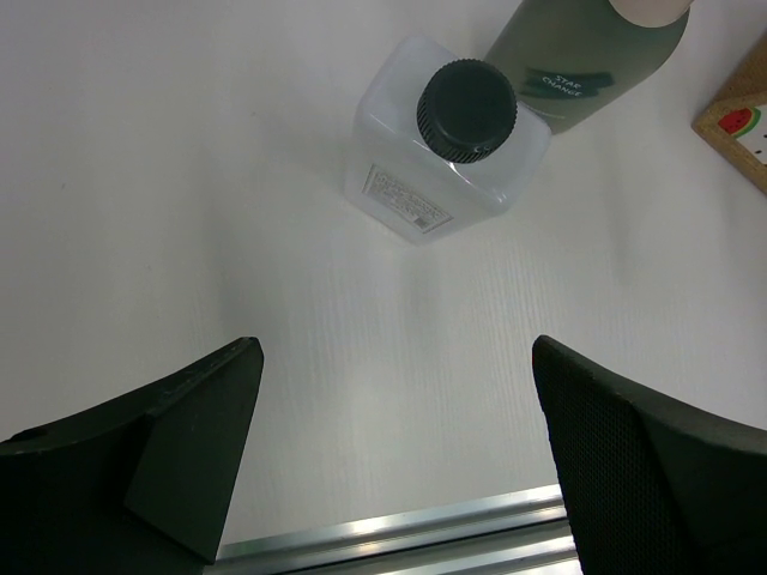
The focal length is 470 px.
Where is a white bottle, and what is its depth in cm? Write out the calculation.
Position in the image: (446, 155)
Endpoints: (365, 97), (517, 197)
Apparent size = sqrt((517 - 365)**2 + (197 - 97)**2) = 182 px
True size ~ 7.1 cm
Distance = focal length * true size / apparent size = 470 * 7.1 / 182 = 18.3 cm
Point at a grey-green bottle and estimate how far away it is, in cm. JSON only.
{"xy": [587, 60], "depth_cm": 24.2}
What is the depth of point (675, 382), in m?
0.369
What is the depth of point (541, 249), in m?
0.355
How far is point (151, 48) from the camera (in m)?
0.320
